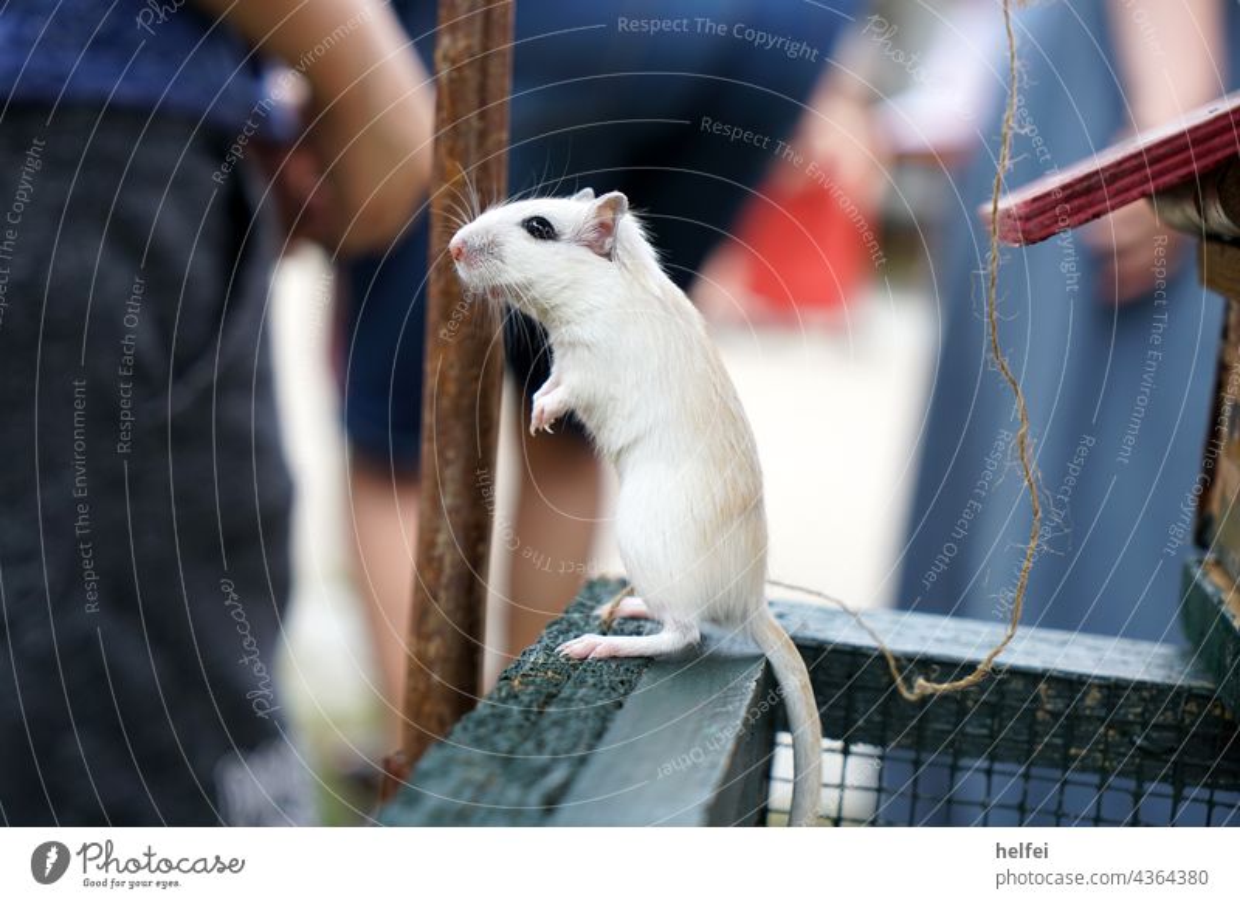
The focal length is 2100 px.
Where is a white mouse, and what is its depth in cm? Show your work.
Location: (648, 431)
Endpoints: (541, 199), (816, 817)
Span in pixels = √((816 - 541)² + (817 - 199)²) = 676 px
True span ≈ 13.5 cm
Depth = focal length · true span / span in pixels = 2100 · 13.5 / 676 = 41.9 cm
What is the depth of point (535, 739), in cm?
40.3
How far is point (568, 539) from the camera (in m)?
0.608
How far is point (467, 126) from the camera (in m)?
0.436
